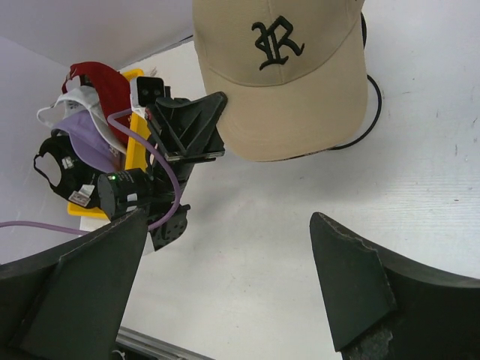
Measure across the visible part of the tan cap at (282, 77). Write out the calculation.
Physical span ~ 16.9 cm
Opposite edges: (204, 81), (365, 74)
Span in the image = sqrt((365 - 204)**2 + (81 - 74)**2) = 161 px
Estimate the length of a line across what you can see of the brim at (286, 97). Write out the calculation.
Physical span ~ 14.9 cm
Opposite edges: (222, 114), (366, 77)
Span in the image = sqrt((366 - 222)**2 + (114 - 77)**2) = 149 px
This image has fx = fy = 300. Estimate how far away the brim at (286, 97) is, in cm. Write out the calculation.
Depth = focal length * physical span / span in the image = 300 * 14.9 / 149 = 30.0 cm
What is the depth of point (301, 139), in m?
0.28
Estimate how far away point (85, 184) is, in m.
0.82
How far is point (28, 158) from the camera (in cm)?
80.5
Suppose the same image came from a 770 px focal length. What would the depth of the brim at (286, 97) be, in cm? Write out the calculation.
Depth = focal length * physical span / span in the image = 770 * 14.9 / 149 = 77.0 cm
